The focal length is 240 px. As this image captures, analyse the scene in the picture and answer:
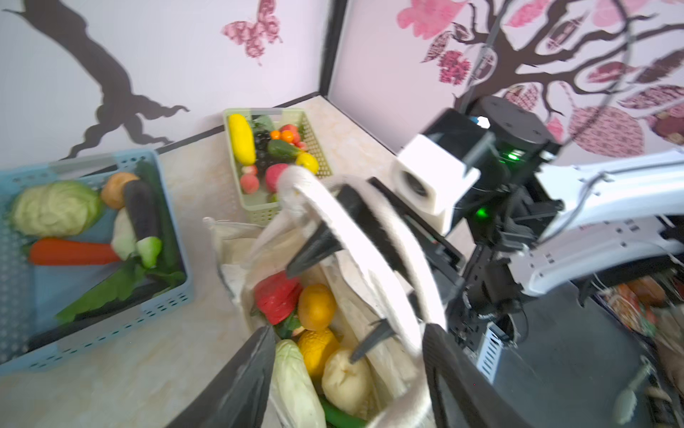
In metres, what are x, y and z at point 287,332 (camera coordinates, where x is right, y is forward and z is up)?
(-0.092, 0.378, -0.192)

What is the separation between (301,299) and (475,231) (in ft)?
0.85

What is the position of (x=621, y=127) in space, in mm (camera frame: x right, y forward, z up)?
(572, 495, 147)

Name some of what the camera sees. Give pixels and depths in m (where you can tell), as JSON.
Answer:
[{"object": "pale green basket", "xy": [318, 156]}, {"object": "light blue basket", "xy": [173, 230], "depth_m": 0.397}]

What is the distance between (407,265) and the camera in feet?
0.51

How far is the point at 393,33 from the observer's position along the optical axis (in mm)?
692

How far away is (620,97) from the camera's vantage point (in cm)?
47.6

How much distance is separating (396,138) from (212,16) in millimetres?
597

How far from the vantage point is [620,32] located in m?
0.44

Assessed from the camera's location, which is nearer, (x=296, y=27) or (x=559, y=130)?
(x=559, y=130)

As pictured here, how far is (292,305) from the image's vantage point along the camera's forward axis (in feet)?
1.27

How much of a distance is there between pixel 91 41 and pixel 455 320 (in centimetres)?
83.7

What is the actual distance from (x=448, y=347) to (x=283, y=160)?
0.56 meters

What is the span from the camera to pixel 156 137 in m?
0.58

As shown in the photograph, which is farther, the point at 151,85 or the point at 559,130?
the point at 559,130

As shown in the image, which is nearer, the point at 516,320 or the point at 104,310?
the point at 104,310

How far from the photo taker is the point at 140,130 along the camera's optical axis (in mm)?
545

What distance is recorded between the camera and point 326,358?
358 millimetres
